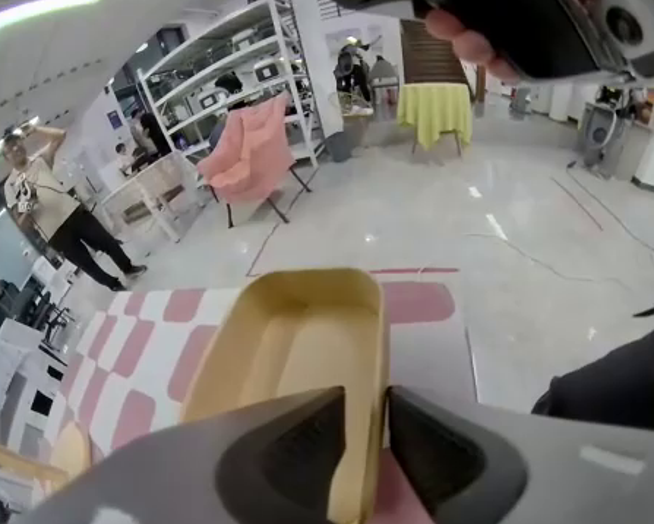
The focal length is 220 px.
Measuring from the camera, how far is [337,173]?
218.4cm

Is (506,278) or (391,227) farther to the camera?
(391,227)

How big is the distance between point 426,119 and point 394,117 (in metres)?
1.255

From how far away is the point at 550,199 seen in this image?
110.6 centimetres

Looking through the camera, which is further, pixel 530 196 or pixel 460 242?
pixel 530 196

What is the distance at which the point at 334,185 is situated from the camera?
197.3 centimetres

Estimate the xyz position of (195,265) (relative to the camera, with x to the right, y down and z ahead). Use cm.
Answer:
(-103.2, 1.4, 167.1)

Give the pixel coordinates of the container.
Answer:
(288, 349)

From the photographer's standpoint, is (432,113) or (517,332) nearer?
(517,332)

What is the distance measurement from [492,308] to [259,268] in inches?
49.77

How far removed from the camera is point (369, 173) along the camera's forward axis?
6.557ft

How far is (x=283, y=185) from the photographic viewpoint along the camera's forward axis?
2.320 meters

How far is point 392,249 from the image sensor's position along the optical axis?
1.153 meters

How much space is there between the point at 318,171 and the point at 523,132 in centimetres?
262.1

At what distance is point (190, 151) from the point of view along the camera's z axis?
265.4cm

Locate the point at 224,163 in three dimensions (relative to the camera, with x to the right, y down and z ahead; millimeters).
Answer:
(-821, -778, 1675)

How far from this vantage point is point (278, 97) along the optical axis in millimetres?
1573

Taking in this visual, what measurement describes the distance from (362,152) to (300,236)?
1.633 metres

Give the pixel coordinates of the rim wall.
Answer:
(365, 395)
